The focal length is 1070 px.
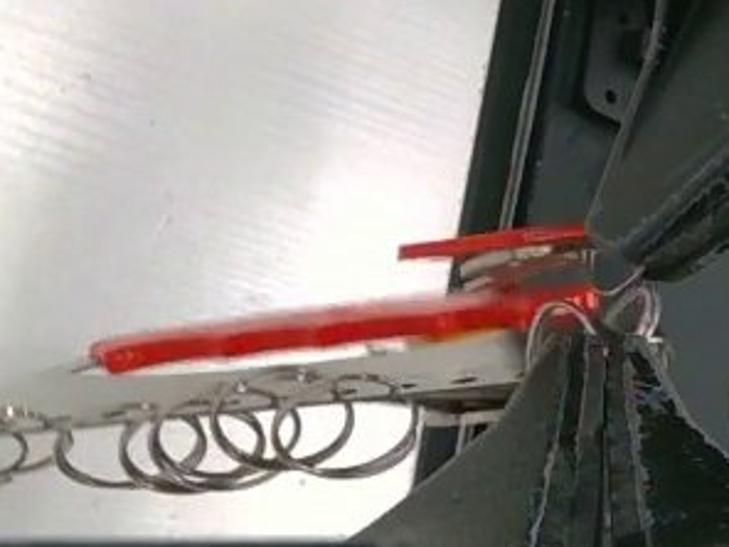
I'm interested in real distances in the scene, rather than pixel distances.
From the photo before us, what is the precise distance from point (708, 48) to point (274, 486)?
27.2 cm

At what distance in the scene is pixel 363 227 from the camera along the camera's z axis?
15.87 inches

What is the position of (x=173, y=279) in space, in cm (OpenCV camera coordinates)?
(-5.9, 0.1, 37.2)

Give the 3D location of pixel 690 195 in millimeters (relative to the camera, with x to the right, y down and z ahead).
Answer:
(41, -10, 131)

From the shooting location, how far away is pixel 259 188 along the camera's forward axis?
0.388m

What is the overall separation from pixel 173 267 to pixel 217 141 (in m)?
0.046

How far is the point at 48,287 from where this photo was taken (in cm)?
35.6

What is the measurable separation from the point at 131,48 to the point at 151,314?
0.289 feet

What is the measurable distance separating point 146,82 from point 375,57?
0.086 metres

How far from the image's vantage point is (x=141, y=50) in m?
0.378

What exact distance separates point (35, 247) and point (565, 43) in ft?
0.757

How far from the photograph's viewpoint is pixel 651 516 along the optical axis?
8.0cm

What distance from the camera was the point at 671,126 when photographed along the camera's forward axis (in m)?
0.137

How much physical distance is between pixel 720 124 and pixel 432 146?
296 millimetres

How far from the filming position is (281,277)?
38.8 cm

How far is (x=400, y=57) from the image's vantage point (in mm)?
420

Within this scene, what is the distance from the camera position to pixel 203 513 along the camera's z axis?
366mm

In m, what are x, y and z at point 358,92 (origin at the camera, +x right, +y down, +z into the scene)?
(-0.001, -0.068, 0.410)
